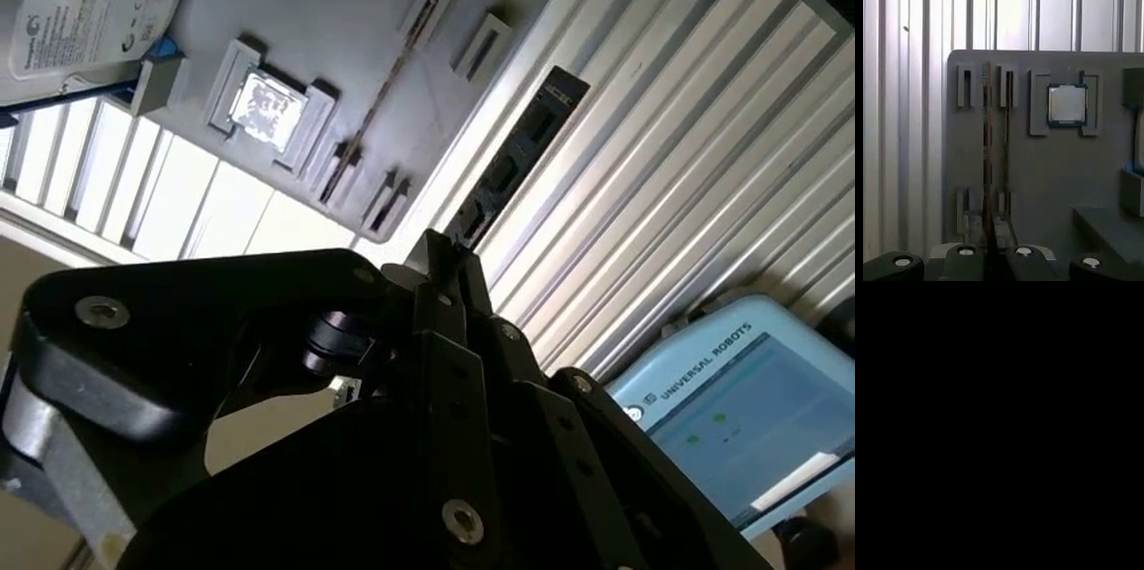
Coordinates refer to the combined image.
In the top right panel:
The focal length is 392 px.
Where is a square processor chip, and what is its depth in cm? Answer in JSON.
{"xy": [1067, 104], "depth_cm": 34.2}
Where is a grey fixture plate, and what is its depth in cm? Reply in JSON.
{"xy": [1037, 187], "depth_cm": 35.6}
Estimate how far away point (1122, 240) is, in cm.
28.5
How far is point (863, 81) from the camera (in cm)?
35.2
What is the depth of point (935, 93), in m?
0.354
